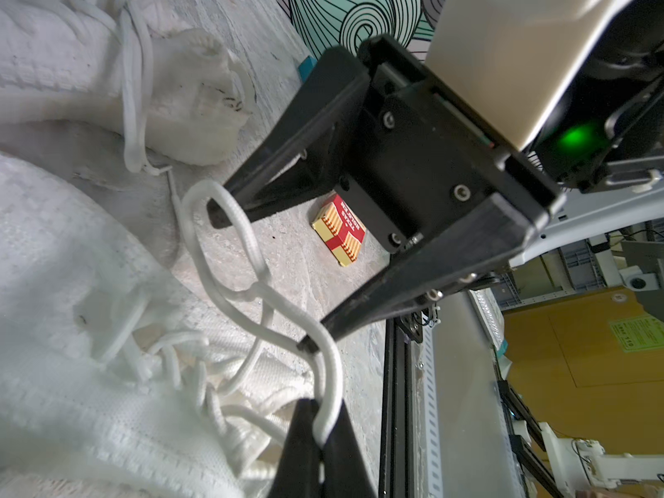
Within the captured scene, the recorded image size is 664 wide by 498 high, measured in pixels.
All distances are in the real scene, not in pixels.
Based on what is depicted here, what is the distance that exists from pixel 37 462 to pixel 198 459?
58mm

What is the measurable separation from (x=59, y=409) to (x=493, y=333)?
920 mm

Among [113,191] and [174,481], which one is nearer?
[174,481]

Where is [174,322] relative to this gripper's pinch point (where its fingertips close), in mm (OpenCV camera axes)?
(-67, -21, 28)

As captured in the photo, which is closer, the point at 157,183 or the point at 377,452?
the point at 157,183

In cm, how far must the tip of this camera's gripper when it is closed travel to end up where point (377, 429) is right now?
23.8

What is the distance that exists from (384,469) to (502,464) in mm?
439

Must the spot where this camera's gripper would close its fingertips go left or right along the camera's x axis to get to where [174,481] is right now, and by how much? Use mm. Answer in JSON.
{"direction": "left", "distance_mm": 64}

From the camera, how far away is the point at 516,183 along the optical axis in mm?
108

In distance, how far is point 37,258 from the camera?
0.360 ft

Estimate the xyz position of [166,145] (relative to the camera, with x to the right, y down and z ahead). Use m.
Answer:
(-0.115, -0.067, 0.189)

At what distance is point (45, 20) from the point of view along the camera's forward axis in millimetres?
117

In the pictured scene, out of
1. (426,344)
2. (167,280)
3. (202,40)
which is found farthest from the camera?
(426,344)

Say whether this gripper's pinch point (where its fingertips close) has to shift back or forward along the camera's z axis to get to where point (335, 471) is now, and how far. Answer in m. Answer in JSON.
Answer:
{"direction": "back", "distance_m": 0.030}

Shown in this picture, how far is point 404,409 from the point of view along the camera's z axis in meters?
0.342

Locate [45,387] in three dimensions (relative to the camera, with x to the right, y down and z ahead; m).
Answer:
(-0.107, 0.048, 0.098)

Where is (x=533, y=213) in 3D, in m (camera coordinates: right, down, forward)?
(0.071, -0.012, 0.103)

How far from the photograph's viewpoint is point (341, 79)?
11.9 cm

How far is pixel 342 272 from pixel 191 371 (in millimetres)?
237

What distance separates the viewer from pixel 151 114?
162 mm

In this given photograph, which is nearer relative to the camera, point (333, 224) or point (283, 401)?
point (283, 401)

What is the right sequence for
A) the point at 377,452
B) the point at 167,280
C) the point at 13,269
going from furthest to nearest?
the point at 377,452 > the point at 167,280 > the point at 13,269

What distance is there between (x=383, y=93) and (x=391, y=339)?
0.314 metres

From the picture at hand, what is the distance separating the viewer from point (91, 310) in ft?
0.378

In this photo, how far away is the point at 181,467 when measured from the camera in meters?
0.118

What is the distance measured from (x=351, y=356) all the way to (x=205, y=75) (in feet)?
0.866

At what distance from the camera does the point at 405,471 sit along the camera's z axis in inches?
11.87
